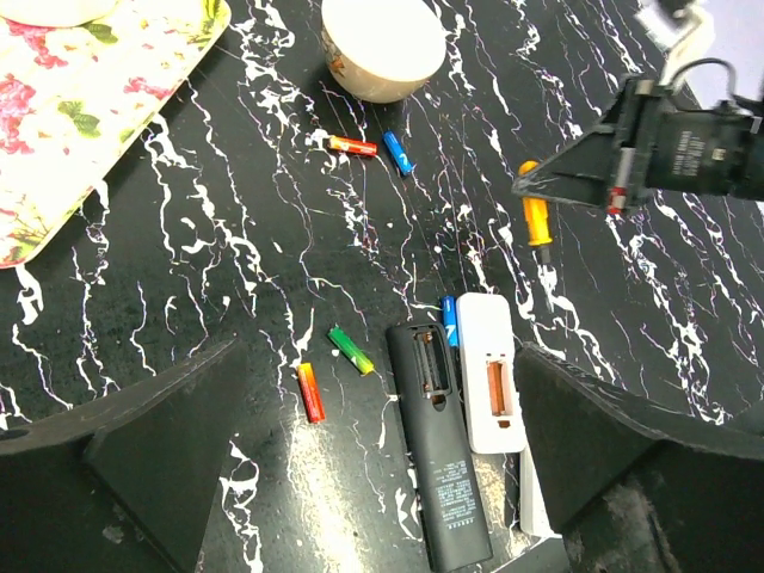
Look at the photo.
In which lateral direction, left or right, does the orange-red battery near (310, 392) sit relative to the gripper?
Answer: Left
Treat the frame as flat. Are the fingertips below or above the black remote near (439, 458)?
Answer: Above
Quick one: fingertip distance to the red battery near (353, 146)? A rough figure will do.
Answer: Around 12 inches
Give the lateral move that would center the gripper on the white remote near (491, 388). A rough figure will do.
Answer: Right: 3 inches
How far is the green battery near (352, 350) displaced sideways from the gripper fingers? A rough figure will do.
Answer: Left: 1 inch
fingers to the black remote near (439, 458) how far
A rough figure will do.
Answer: Around 9 inches
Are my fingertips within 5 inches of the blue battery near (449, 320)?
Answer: No
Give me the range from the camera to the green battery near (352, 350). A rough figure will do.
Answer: Around 14 inches
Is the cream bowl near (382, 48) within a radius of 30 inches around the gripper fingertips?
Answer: Yes
